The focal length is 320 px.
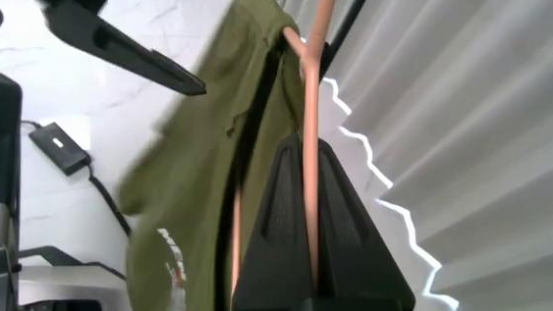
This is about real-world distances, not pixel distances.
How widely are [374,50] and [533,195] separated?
0.819 metres

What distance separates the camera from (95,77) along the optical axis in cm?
137.8

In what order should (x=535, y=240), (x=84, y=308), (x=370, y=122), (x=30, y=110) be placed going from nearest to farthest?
(x=84, y=308), (x=535, y=240), (x=30, y=110), (x=370, y=122)

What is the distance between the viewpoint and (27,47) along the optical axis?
1359 mm

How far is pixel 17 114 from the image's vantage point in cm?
44.7

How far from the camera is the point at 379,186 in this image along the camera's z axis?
1.476 m

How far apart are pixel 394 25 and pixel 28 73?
151.3 centimetres

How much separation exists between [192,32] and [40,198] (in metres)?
1.105

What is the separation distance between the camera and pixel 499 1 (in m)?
0.943

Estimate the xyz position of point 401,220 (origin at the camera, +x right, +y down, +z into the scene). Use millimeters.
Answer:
(552, 285, 1408)

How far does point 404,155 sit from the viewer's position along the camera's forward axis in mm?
1364

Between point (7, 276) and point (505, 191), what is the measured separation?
1220 millimetres

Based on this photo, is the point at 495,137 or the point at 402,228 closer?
the point at 495,137

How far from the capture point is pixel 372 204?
1420mm

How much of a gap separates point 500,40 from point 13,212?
123.0cm

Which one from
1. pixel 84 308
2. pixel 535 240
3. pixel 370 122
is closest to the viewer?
pixel 84 308

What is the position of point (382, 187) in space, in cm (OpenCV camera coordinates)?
(49.1, 14.8, 147.4)

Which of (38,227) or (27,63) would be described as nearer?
(38,227)

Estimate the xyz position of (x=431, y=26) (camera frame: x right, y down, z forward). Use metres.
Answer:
(0.564, -0.468, 1.146)

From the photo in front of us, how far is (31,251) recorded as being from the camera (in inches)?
30.83

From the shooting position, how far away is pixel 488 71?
39.43 inches

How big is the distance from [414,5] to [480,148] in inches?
22.88

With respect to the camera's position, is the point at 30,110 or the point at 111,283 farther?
the point at 30,110
